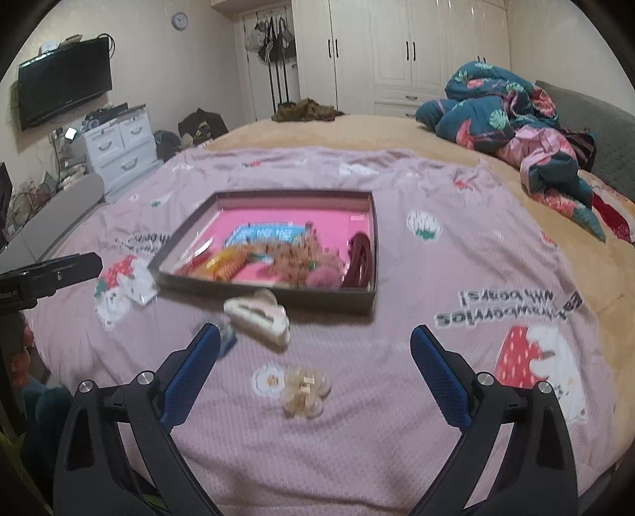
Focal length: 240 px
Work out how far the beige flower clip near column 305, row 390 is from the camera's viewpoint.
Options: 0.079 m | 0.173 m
0.173 m
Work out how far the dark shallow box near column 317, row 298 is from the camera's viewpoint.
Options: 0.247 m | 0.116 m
0.247 m
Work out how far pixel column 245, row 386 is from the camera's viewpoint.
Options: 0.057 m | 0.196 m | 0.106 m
0.196 m
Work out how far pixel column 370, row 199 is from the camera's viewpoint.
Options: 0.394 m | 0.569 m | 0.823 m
0.394 m
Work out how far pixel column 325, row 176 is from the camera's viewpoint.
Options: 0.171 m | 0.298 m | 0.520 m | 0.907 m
0.520 m
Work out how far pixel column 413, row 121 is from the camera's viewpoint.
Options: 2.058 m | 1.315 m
1.315 m
